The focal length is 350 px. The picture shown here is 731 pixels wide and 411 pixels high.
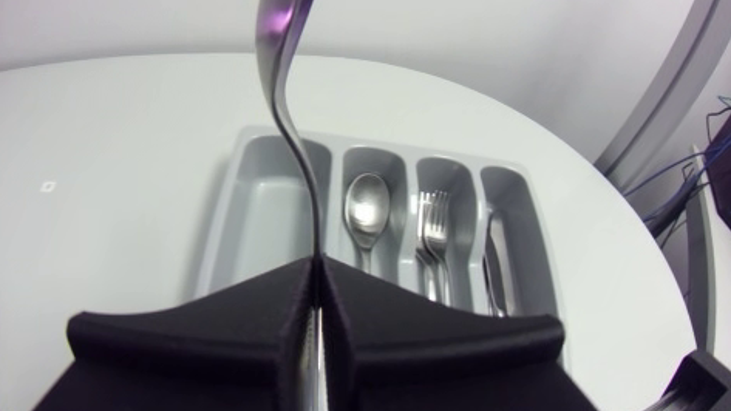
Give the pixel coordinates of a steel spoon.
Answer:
(291, 20)

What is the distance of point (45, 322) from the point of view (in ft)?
0.64

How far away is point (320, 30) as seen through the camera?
1.551 feet

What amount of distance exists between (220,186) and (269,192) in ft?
0.16

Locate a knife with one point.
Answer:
[490,243]

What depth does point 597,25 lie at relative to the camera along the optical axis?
1.623 feet

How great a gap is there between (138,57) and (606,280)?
0.71 meters

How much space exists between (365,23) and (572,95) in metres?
0.48

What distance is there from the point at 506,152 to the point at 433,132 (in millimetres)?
104

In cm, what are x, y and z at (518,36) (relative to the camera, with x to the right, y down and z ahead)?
(27.3, -28.0, 51.5)

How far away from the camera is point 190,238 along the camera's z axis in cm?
28.1

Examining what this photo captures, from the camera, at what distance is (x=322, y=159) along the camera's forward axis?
306 millimetres

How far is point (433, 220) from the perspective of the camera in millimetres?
329

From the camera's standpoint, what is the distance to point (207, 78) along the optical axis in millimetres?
413

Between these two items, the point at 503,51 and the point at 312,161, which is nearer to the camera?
the point at 312,161

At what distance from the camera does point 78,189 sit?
276 millimetres

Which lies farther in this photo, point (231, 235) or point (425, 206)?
point (425, 206)

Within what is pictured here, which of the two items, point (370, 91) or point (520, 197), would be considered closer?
point (520, 197)

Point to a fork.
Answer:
[431, 227]

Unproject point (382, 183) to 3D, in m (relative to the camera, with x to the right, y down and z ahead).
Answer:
(0.016, -0.021, 0.328)
